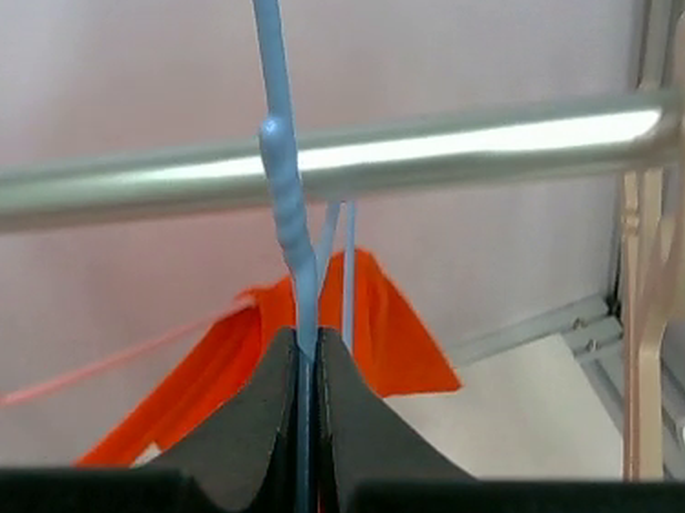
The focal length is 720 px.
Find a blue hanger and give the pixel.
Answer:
(269,35)

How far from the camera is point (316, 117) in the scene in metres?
0.52

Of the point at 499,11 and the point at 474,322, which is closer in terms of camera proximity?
the point at 499,11

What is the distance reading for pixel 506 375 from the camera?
73.4cm

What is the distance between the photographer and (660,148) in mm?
170

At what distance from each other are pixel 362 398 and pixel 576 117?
0.338 feet

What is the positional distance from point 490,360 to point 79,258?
16.67 inches

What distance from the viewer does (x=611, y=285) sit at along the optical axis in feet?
2.52

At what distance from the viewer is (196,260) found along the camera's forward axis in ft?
1.92

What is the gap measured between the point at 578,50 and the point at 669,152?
1.363 ft

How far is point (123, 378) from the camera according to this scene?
0.66 meters

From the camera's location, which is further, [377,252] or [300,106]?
[377,252]

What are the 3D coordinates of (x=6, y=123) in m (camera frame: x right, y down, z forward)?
(-0.220, -0.087, 0.458)

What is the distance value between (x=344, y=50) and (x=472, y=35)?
0.10m

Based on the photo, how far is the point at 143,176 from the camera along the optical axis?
0.610 ft

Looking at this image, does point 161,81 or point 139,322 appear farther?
point 139,322

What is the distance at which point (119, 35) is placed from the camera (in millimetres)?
442

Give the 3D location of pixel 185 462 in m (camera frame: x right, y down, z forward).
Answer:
(-0.018, 0.024, 0.081)
